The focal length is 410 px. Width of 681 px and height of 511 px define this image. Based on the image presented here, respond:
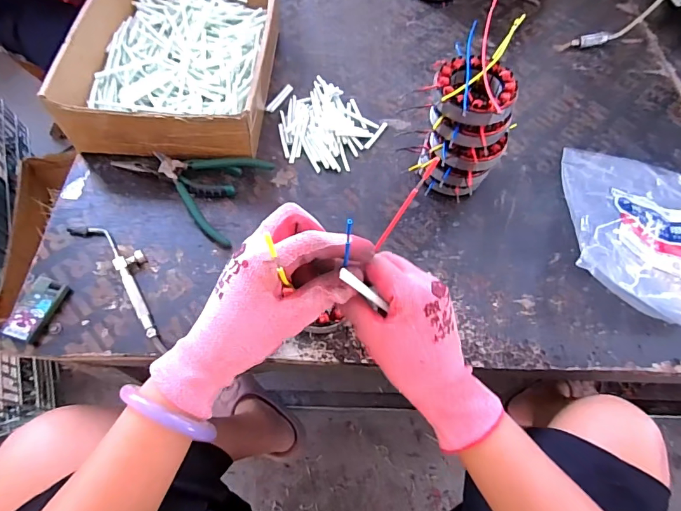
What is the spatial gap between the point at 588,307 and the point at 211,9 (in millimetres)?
664

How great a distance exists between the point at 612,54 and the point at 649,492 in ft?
2.273

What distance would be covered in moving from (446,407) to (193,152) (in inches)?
16.50

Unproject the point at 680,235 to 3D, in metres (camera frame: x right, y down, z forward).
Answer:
(0.427, -0.025, 0.525)

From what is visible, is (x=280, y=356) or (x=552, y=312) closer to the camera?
(x=280, y=356)

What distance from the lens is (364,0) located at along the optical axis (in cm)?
76.5

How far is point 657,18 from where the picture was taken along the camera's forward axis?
0.750m

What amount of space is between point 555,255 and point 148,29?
2.162 feet

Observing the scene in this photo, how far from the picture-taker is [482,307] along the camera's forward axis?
47.9 centimetres

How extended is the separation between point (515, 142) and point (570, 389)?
1.533 feet

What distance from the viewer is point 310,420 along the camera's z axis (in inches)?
35.95

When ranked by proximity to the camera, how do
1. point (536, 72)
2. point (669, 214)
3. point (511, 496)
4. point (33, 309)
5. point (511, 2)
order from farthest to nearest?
point (511, 2) > point (536, 72) > point (669, 214) > point (33, 309) > point (511, 496)

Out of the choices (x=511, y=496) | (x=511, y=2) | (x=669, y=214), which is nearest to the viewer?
(x=511, y=496)

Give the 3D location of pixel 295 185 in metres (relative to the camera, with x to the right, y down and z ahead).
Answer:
(-0.061, -0.092, 0.542)

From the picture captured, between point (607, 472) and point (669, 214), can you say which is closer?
point (607, 472)

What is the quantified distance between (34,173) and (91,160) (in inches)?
17.81

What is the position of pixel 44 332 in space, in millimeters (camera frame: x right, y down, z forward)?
(-309, 81, 421)

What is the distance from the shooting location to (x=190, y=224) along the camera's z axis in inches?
19.62

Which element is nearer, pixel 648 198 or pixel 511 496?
pixel 511 496

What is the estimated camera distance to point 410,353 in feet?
0.917

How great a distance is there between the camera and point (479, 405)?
11.09 inches

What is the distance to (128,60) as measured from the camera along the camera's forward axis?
1.884 ft

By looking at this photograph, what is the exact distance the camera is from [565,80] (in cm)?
68.7
